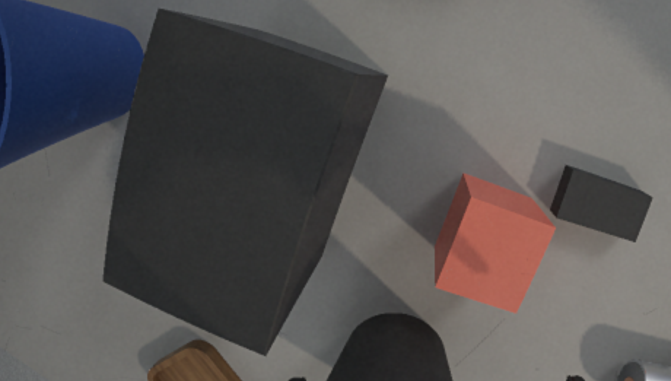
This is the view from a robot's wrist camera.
Operator: Given the block seen at column 490, row 244 and the box seen at column 232, row 172, return the one closer to the camera.
A: the block
B: the box
Robot: B: the box
Operator: How far is pixel column 485, row 64 to the block seen at column 490, row 244?
A: 0.042 m
B: 0.086 m
Robot: B: 0.086 m
Operator: What's the depth to pixel column 467, row 372?
A: 0.157 m
B: 0.097 m
C: 0.409 m
D: 0.254 m
Robot: D: 0.254 m
Operator: Depth of pixel column 485, row 64 from the viewer?
A: 0.400 m
B: 0.215 m
C: 0.116 m
Robot: B: 0.215 m
Operator: How much distance separates the camera from pixel column 476, row 186?
A: 0.436 m
B: 0.207 m
C: 0.919 m
Robot: B: 0.207 m
Operator: At what distance from the camera does pixel column 474, row 281 appear?
A: 0.381 m
B: 0.190 m
Robot: B: 0.190 m
